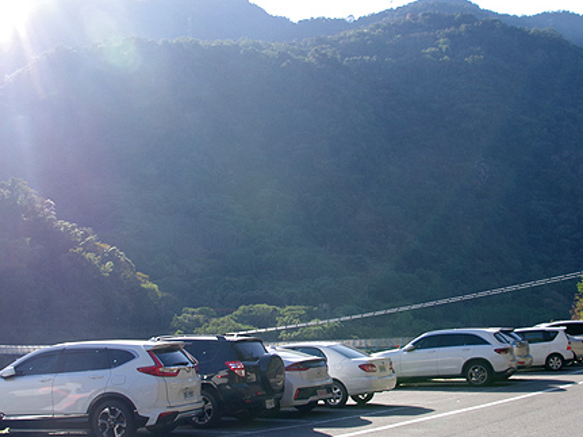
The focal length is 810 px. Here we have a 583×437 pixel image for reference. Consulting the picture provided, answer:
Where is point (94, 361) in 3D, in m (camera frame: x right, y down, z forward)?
(-3.13, 2.28, 12.75)

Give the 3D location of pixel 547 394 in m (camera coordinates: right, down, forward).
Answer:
(6.11, 4.20, 19.04)

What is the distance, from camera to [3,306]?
189 ft

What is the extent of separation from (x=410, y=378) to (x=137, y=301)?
44733mm

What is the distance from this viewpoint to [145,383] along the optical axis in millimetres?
12271

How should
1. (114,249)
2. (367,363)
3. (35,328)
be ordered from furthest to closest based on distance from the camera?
(114,249)
(35,328)
(367,363)

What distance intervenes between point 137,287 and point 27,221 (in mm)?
10121

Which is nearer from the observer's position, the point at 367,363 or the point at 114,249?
the point at 367,363

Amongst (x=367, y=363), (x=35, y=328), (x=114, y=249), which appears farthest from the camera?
(x=114, y=249)

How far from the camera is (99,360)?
12.7m

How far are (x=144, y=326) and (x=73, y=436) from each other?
4960cm

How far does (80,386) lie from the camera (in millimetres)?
12595

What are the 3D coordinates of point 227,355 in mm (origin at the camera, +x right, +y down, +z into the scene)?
(-1160, 2504, 14674)

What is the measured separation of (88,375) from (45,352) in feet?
3.40

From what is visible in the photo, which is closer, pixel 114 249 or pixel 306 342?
pixel 306 342

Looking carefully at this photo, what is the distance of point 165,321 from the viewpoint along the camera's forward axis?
212 feet

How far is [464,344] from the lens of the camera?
22820 millimetres

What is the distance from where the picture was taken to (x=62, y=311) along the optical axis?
60.6 m

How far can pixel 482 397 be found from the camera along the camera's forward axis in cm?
1895

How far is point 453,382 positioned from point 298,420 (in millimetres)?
9892

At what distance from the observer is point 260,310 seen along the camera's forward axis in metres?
69.5

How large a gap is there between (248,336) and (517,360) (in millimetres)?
10388
